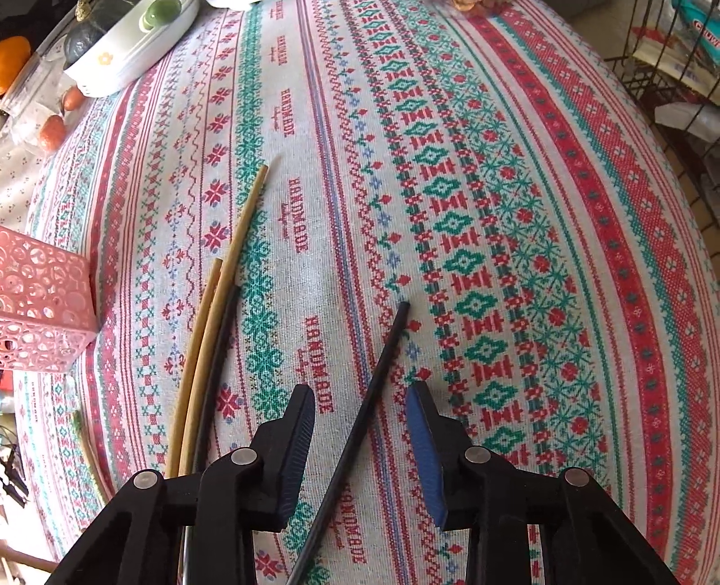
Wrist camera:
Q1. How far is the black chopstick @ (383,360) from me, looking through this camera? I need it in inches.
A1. 5.1 in

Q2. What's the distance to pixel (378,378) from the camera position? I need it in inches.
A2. 5.0 in

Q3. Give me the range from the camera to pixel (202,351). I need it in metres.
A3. 0.146 m

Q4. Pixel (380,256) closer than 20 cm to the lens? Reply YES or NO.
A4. YES

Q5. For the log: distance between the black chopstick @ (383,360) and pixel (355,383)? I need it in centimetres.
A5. 1.5 cm

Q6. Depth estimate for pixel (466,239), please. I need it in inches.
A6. 5.2 in

